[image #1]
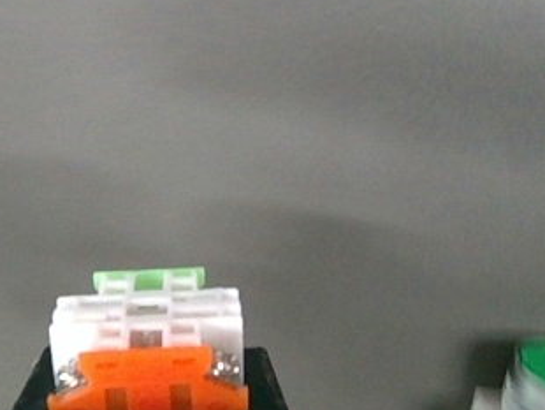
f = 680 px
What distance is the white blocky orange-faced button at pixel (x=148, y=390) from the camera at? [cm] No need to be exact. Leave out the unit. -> 12
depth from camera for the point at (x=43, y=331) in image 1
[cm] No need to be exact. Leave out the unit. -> 25
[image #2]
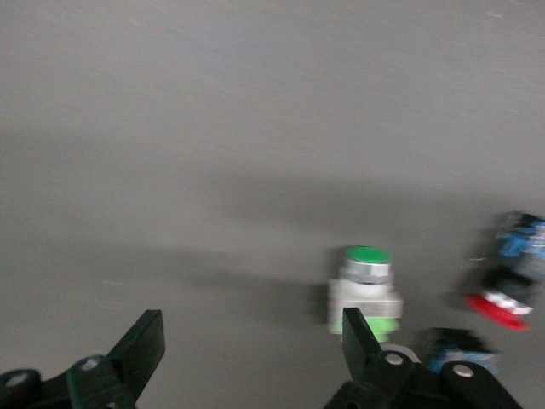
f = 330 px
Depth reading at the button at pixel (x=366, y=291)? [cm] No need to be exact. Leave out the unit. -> 22
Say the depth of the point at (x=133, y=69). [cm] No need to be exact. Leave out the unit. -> 20
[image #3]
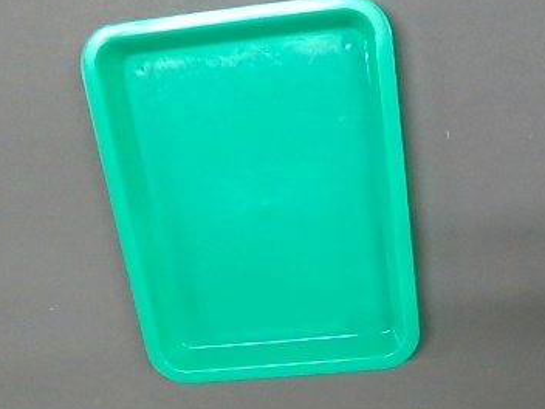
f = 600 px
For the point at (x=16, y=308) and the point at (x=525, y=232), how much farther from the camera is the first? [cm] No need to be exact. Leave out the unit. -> 12
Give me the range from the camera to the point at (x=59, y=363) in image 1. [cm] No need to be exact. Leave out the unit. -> 13
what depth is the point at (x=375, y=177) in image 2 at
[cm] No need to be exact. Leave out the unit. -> 23
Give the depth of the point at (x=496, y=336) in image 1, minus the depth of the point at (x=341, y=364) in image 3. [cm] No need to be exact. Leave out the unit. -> -31
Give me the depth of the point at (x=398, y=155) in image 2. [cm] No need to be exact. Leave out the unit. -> 22
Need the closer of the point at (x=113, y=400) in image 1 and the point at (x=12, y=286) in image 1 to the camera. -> point at (x=113, y=400) in image 1
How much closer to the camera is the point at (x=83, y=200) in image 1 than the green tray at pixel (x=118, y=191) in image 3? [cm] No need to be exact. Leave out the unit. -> 34
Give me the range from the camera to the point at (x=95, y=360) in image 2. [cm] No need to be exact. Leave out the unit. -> 11
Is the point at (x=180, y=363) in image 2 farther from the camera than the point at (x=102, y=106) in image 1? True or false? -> true
